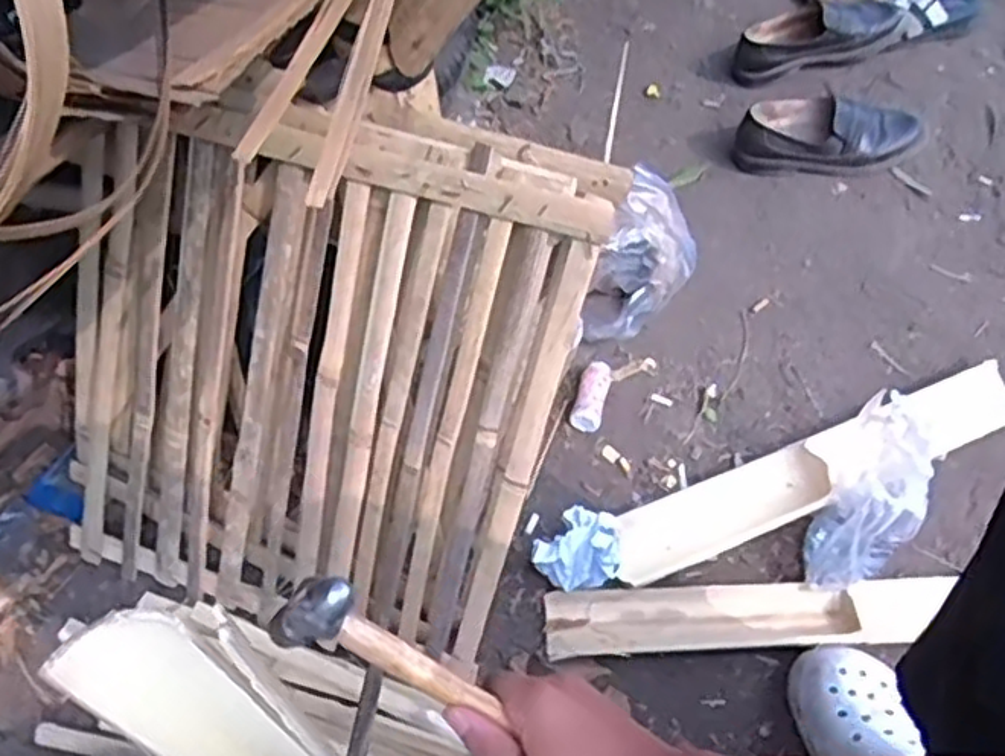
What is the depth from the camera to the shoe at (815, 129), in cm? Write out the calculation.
Edge pixels: (734, 133), (924, 136)
True size across the line of sight ~ 28.5 cm
Size in pixels = sqrt((924 - 734)**2 + (136 - 133)**2) = 190 px
Focal length ~ 860 px
Depth = focal length * true size / size in pixels = 860 * 28.5 / 190 = 129.0 cm
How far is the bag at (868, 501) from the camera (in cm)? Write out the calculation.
Edge pixels: (900, 393), (821, 588)
True size across the line of sight ~ 21.7 cm
Size in pixels = sqrt((900 - 821)**2 + (588 - 393)**2) = 210 px
Depth = focal length * true size / size in pixels = 860 * 21.7 / 210 = 88.9 cm
